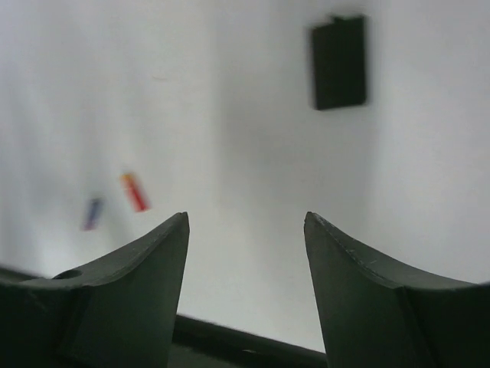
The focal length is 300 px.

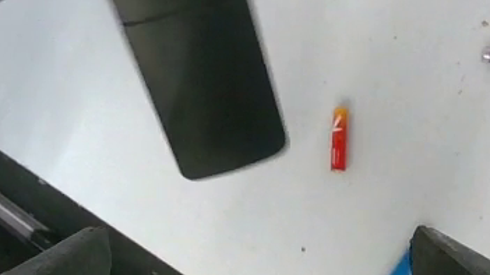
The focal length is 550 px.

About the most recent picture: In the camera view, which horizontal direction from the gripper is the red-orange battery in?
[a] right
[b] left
[a]
